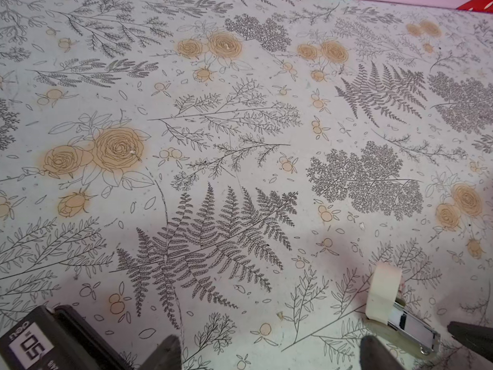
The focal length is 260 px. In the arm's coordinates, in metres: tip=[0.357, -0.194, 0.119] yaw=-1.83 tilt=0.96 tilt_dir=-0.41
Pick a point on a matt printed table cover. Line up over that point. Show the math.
Matt printed table cover: pixel (180, 152)
Where the gripper would land: (238, 348)
Offset right in the picture ≈ -0.062 m
Offset up in the picture ≈ 0.151 m
Picture right, in the arm's axes = (cos(yaw), sin(yaw)) = (cos(-1.83), sin(-1.83)) = (-0.256, -0.967)
Picture up, in the arm's axes = (-sin(yaw), cos(yaw)) = (0.967, -0.256)
Move = offset right × picture right + offset up × picture up = -0.062 × (-0.256, -0.967) + 0.151 × (0.967, -0.256) = (0.162, 0.021) m
Target = tip + move = (0.357, -0.194) + (0.162, 0.021) = (0.519, -0.173) m
Length of the move = √(0.162² + 0.021²) = 0.163 m
Lined up to begin with (within 0.02 m)? 0.163 ≥ 0.02, so no
